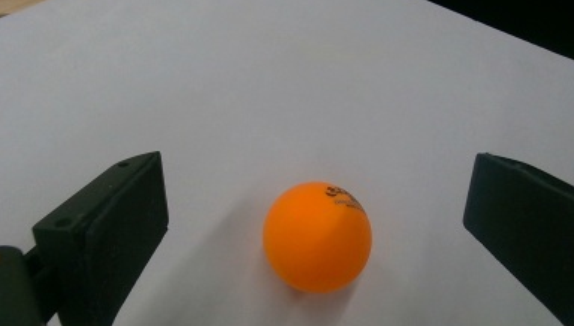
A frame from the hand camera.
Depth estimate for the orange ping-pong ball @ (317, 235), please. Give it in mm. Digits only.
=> 107
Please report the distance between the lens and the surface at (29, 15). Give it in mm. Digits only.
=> 196
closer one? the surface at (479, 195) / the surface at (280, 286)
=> surface at (479, 195)
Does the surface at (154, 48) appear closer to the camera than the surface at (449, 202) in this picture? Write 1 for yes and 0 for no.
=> 0
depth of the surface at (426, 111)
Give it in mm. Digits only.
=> 203
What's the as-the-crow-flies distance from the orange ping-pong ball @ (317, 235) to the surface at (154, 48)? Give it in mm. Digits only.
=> 158
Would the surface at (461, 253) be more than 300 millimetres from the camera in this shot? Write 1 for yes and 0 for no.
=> 0
